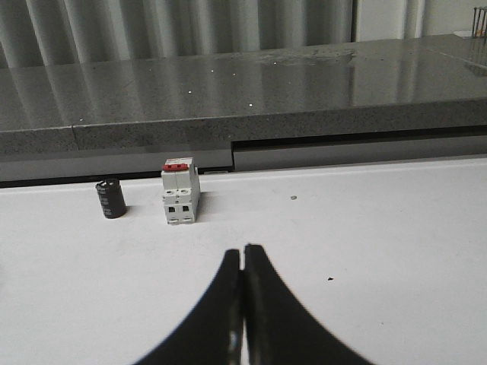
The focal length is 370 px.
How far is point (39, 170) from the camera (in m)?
0.605
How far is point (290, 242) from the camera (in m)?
0.423
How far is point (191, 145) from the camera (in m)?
0.571
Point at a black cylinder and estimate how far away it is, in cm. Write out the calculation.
Position in the image: (109, 189)
Opposite edges: (106, 180), (117, 217)
Size in the image = sqrt((117 - 106)^2 + (217 - 180)^2) = 39 px
Real size: about 5.1 cm
Distance from the camera = focal length * real size / size in the image = 370 * 5.1 / 39 = 48.4 cm
